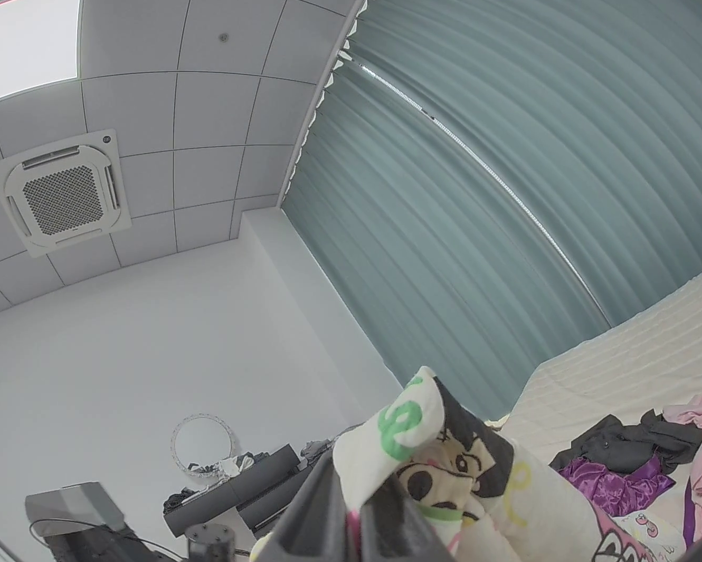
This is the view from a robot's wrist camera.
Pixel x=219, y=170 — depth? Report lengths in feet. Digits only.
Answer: 7.2
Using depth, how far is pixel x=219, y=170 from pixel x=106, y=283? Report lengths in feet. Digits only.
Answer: 5.1
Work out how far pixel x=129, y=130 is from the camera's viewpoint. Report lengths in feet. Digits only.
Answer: 4.6
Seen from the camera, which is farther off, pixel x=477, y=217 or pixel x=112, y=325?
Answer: pixel x=112, y=325
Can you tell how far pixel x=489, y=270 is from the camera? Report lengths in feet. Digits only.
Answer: 5.0
